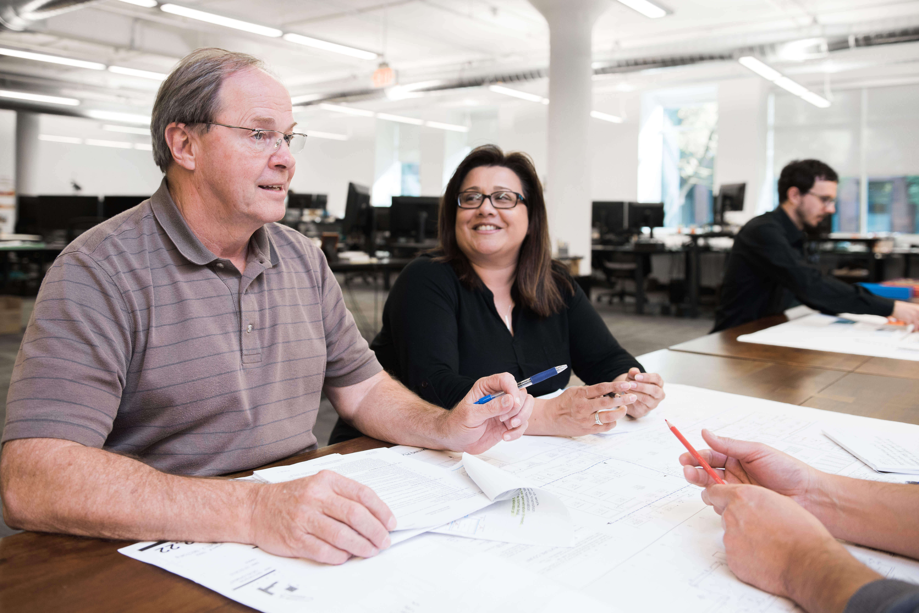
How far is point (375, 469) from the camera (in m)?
0.98
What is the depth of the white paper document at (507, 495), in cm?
87.8
